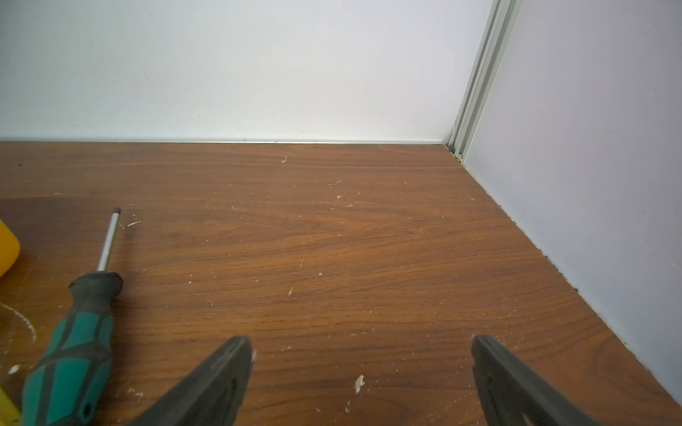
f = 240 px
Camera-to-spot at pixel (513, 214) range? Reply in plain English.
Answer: It's 36.4 cm away.
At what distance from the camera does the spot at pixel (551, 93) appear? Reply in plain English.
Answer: It's 30.4 cm away.
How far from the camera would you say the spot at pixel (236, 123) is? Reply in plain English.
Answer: I'd estimate 41.7 cm.
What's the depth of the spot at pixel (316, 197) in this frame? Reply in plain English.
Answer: About 32.9 cm from the camera.
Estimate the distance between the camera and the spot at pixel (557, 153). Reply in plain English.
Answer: Around 29.9 cm.
